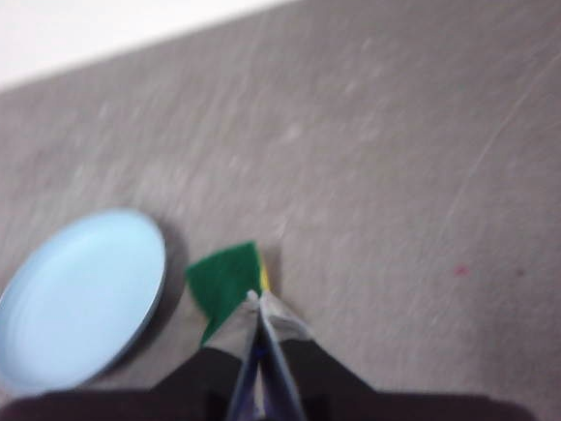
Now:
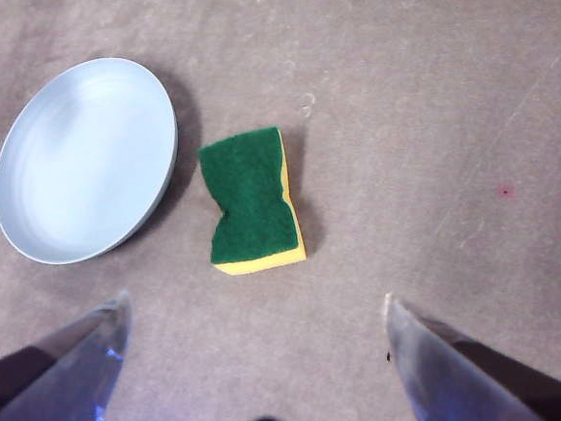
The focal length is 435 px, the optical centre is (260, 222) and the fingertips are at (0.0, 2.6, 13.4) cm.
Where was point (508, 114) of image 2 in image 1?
[447, 212]
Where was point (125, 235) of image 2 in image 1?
[114, 357]
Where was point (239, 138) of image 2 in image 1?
[221, 254]
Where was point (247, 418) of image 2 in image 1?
out of view
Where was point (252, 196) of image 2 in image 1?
[236, 299]
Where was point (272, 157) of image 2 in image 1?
[251, 264]
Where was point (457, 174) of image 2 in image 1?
[415, 263]
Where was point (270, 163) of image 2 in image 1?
[249, 269]
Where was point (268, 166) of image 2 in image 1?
[248, 273]
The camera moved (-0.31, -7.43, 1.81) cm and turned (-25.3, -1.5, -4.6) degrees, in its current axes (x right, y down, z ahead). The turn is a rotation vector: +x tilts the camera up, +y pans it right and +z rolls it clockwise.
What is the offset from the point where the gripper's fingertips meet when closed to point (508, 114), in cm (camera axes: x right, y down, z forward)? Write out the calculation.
Same point in image 1: (447, 212)
Lens distortion: small
Corrected for the turn = (447, 212) rotated by (25.3, 1.5, 4.6) degrees = (491, 21)
Disparity in y = 21 - 114 = -93 px
Pixels from centre = 21 - 222 = -201 px
Depth = (focal length * move down - pixels from centre * move ahead) / disparity = (435 * (-7.43) - (-201) * 1.81) / (-93) = (-3232.05 - (-363.81)) / (-93) = -2868.24 / (-93) = 30.8 cm
Right of the camera = (x - centre x) * depth / focal length = (508 - 260) * 30.8 / 435 = 17.6 cm
Down from the camera = (y - centre y) * depth / focal length = (114 - 222) * 30.8 / 435 = -7.6 cm
From the fingertips = (right, down, depth) - fingertips = (17.6, -7.6, 30.8) - (0.0, 2.6, 13.4) = (17.6, -10.2, 17.4) cm
Between the fingers? no
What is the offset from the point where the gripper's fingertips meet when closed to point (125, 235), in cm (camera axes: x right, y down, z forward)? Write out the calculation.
Same point in image 1: (114, 357)
Lens distortion: small
Corrected for the turn = (114, 357) rotated by (25.3, 1.5, 4.6) degrees = (129, 149)
Disparity in y = 149 - 235 = -86 px
Pixels from centre = 149 - 222 = -73 px
Depth = (focal length * move down - pixels from centre * move ahead) / disparity = (435 * (-7.43) - (-73) * 1.81) / (-86) = (-3232.05 - (-132.13)) / (-86) = -3099.92 / (-86) = 36.0 cm
Right of the camera = (x - centre x) * depth / focal length = (125 - 260) * 36.0 / 435 = -11.2 cm
Down from the camera = (y - centre y) * depth / focal length = (235 - 222) * 36.0 / 435 = 1.1 cm
From the fingertips = (right, down, depth) - fingertips = (-11.2, 1.1, 36.0) - (0.0, 2.6, 13.4) = (-11.2, -1.5, 22.6) cm
Between the fingers? no
